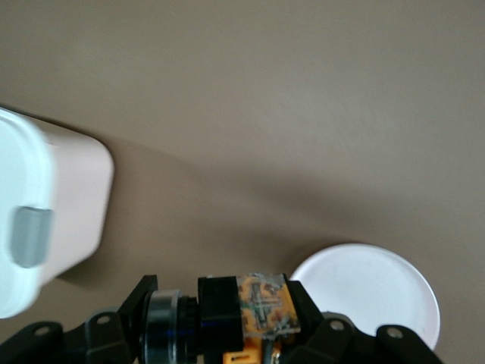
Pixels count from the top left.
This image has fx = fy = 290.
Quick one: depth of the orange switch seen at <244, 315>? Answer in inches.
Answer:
4.9 in.
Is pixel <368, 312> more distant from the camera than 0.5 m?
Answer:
No.
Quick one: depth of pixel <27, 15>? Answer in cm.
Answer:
45.3 cm.
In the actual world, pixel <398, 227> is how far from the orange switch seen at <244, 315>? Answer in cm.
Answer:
30.2 cm.
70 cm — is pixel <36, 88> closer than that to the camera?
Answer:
Yes.
